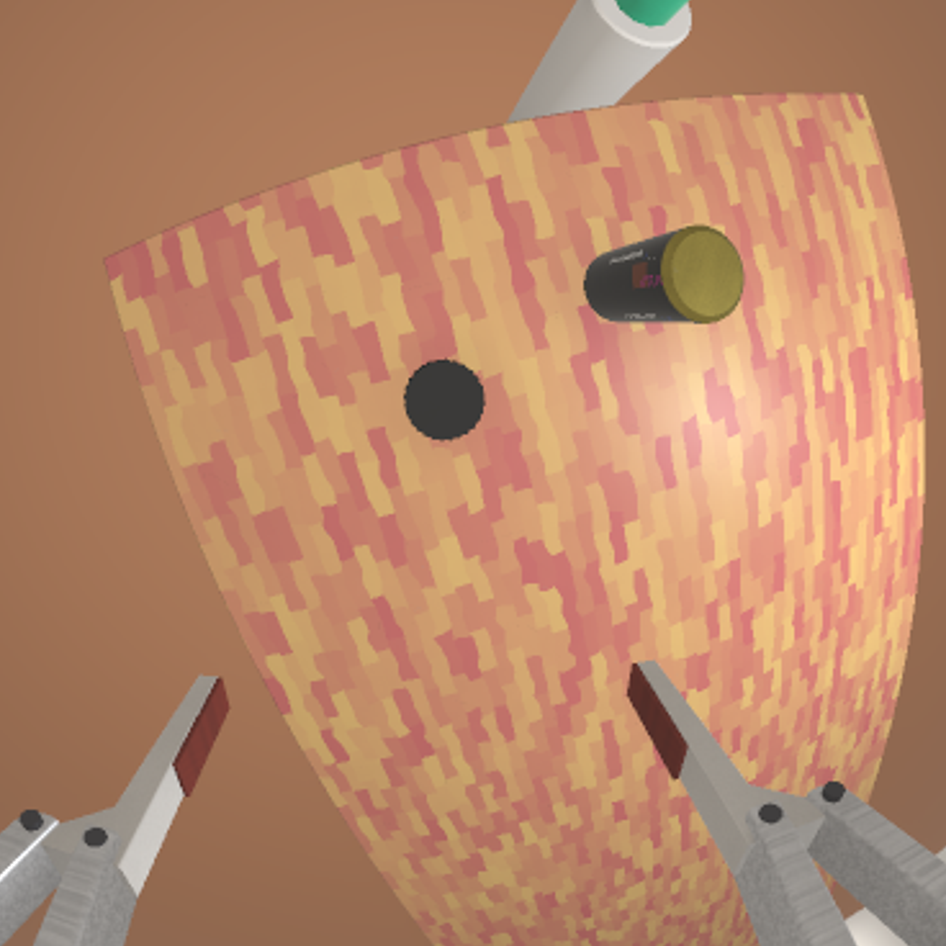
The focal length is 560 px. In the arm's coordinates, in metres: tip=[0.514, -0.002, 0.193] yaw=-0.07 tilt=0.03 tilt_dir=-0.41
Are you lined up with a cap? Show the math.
Cap: pixel (443, 399)
Spot straight below the gripper: (407, 447)
Gap right in the picture ≈ 0.026 m
Gap up in the picture ≈ 0.036 m
Picture right, in the arm's axes = (cos(yaw), sin(yaw)) = (cos(-0.07), sin(-0.07)) = (0.998, -0.070)
Picture up, in the arm's axes = (-sin(yaw), cos(yaw)) = (0.070, 0.998)
Move = gap right × picture right + gap up × picture up = 0.026 × (0.998, -0.070) + 0.036 × (0.070, 0.998) = (0.028, 0.034) m
New position = tip + move = (0.514, -0.002) + (0.028, 0.034) = (0.542, 0.032) m
Distance to move = √(0.028² + 0.034²) = 0.044 m
Lined up (within 0.02 m)? 0.044 ≥ 0.02, so no
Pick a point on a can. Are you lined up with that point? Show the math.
Can: pixel (667, 278)
Spot straight below the gripper: (407, 447)
Gap right in the picture ≈ 0.132 m
Gap up in the picture ≈ 0.113 m
Picture right, in the arm's axes = (cos(yaw), sin(yaw)) = (cos(-0.07), sin(-0.07)) = (0.998, -0.070)
Picture up, in the arm's axes = (-sin(yaw), cos(yaw)) = (0.070, 0.998)
Move = gap right × picture right + gap up × picture up = 0.132 × (0.998, -0.070) + 0.113 × (0.070, 0.998) = (0.140, 0.104) m
New position = tip + move = (0.514, -0.002) + (0.140, 0.104) = (0.654, 0.102) m
Distance to move = √(0.140² + 0.104²) = 0.174 m
Lined up (within 0.02 m)? 0.174 ≥ 0.02, so no
